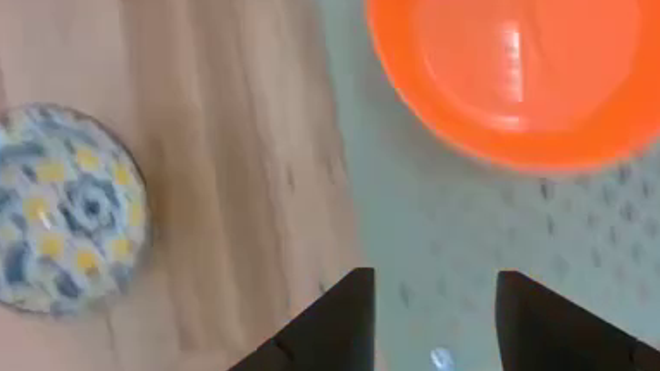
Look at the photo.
Q: Where in the image do you see the orange-red bowl, and how far from the camera (in inches)?
A: (x=552, y=9), 8 inches
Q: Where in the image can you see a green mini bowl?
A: not in view
